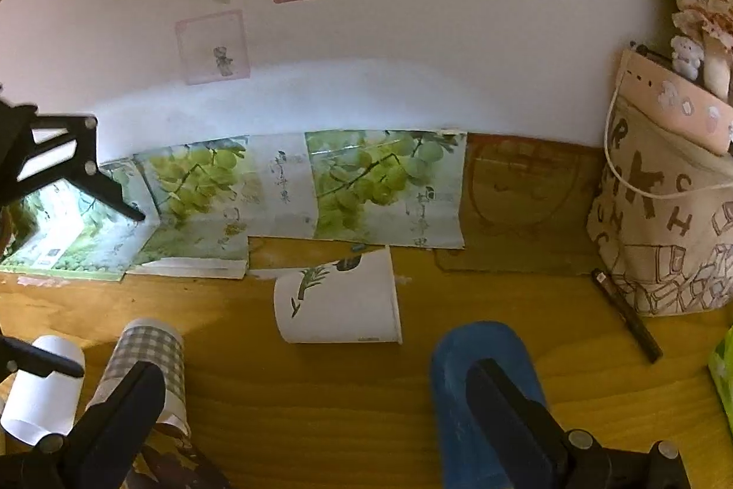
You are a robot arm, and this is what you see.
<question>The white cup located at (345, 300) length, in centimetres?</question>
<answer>8.2</answer>
